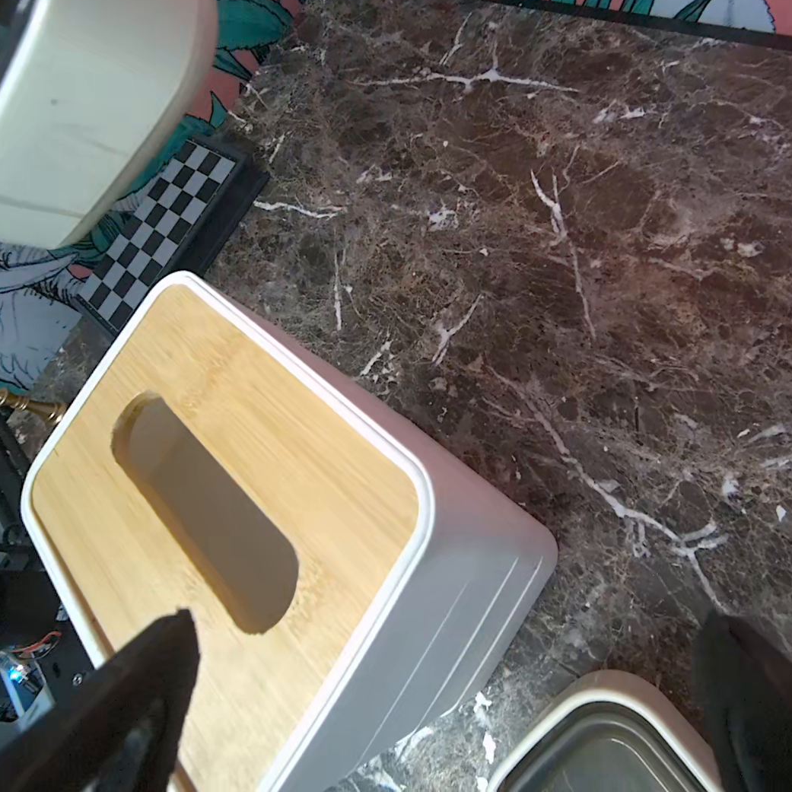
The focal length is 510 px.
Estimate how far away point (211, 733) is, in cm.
15.9
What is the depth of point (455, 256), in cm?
47.8
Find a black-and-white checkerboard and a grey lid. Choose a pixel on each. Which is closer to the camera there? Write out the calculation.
Black-and-white checkerboard: at (151, 242), depth ≈ 60.1 cm
Grey lid: at (602, 749), depth ≈ 25.9 cm
Depths: 25.9 < 60.1
Closer: grey lid
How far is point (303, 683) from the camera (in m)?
0.154
